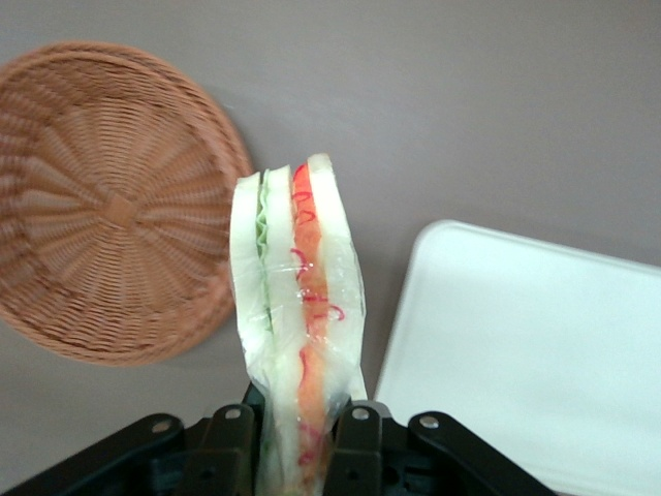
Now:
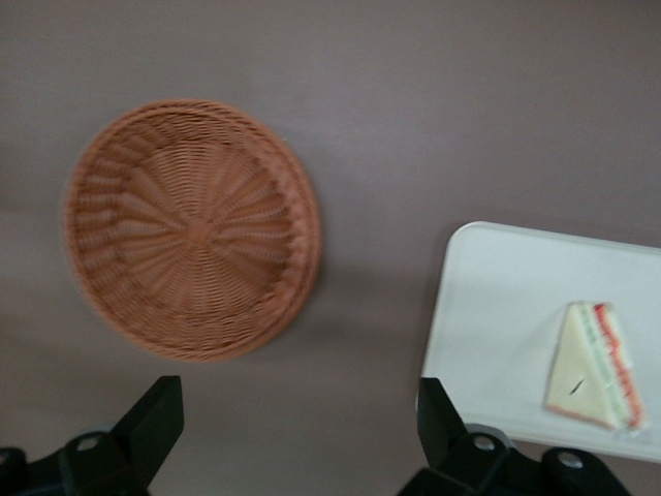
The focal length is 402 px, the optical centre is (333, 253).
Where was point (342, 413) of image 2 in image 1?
hidden
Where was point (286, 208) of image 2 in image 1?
[226, 189]
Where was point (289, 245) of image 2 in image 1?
[227, 233]
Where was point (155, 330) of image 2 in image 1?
[59, 324]
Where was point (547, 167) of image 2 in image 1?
[536, 163]
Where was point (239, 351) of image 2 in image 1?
[157, 356]
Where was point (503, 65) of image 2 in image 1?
[493, 37]
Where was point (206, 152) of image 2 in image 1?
[132, 114]
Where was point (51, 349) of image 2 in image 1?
out of view
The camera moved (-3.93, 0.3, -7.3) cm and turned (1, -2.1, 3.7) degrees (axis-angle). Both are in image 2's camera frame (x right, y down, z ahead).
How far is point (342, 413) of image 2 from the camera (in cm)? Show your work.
Match in image 1: hidden, so can't triangulate
Depth ≈ 52.6 cm
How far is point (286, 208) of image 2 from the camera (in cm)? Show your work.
Match in image 1: (226, 189)
Lens distortion: small
Corrected for the turn = (226, 189) rotated by (-1, 2.1, -3.7) degrees = (238, 203)
Parallax in x = 238 - 286 = -48 px
Pixels from centre = 238 - 333 = -95 px
Depth = (focal length * move right - pixels from centre * move ahead) / parallax = (402 * (-3.93) - (-95) * (-7.3)) / (-48) = (-1579.86 - 693.5) / (-48) = -2273.36 / (-48) = 47.4 cm
